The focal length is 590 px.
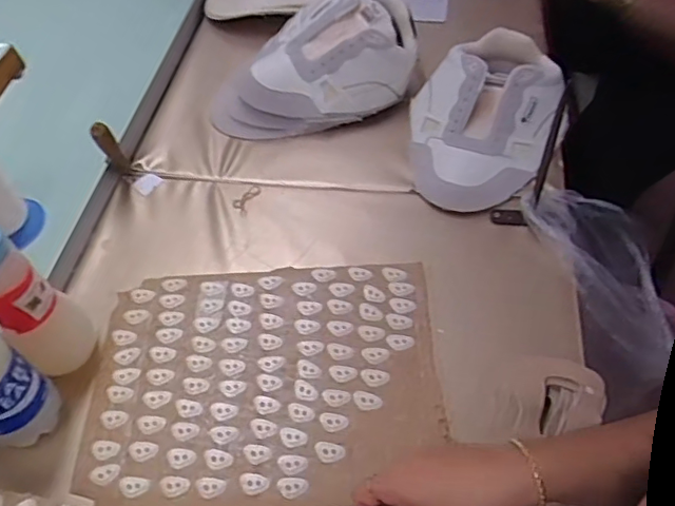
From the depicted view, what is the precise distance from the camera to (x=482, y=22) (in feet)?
3.264

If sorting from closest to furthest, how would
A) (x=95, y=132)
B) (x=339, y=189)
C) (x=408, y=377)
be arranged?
1. (x=408, y=377)
2. (x=95, y=132)
3. (x=339, y=189)

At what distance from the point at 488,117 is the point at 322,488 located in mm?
450

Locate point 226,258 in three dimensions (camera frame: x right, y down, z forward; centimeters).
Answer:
(-12.1, 0.6, 64.3)

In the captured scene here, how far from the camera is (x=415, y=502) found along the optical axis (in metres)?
0.404

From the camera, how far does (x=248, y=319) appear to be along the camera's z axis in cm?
59.2

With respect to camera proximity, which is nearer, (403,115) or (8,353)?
(8,353)

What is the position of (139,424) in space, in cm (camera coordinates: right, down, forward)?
(-17.9, 15.5, 53.2)

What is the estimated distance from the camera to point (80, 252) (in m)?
0.667

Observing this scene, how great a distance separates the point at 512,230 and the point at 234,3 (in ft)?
1.796

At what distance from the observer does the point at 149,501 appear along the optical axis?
0.492 metres

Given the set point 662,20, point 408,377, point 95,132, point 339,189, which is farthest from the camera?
point 662,20

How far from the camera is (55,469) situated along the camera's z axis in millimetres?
519

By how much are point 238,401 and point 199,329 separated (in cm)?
8.9

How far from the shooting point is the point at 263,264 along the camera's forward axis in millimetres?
634

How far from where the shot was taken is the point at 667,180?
100.2 centimetres

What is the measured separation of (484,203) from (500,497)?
1.137ft

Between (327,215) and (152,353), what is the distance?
0.792ft

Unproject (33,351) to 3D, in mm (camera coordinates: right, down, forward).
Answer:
(-275, 89, 532)

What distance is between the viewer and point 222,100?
79.1cm

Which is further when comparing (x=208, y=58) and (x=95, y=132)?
(x=208, y=58)

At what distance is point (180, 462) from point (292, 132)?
0.419 m

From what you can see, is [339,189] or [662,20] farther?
[662,20]
